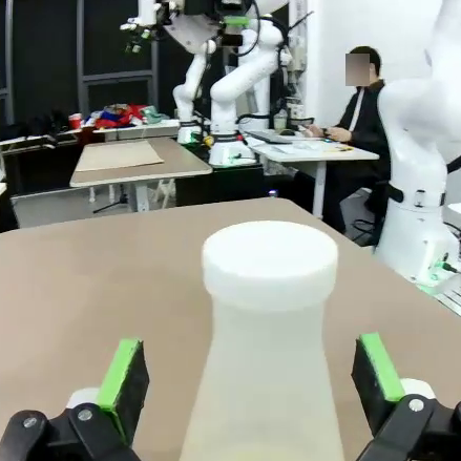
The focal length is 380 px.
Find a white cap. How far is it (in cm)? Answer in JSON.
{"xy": [264, 265], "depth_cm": 12.5}
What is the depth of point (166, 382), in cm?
29.9
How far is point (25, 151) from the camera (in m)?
3.502
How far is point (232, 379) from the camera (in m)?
0.142
